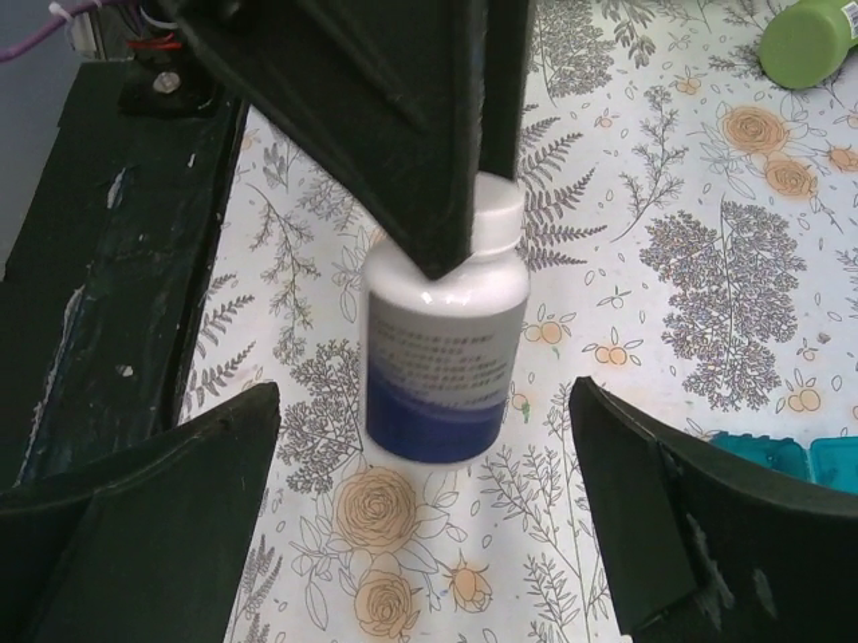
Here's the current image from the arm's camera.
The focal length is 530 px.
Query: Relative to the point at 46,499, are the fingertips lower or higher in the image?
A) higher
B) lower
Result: A
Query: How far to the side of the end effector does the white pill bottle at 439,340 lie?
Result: Right: 0.004 m
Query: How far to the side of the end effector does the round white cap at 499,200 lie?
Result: Right: 0.019 m
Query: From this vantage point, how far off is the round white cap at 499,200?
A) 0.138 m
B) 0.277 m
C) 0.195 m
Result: A
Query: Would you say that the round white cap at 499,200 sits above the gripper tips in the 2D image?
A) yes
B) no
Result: A
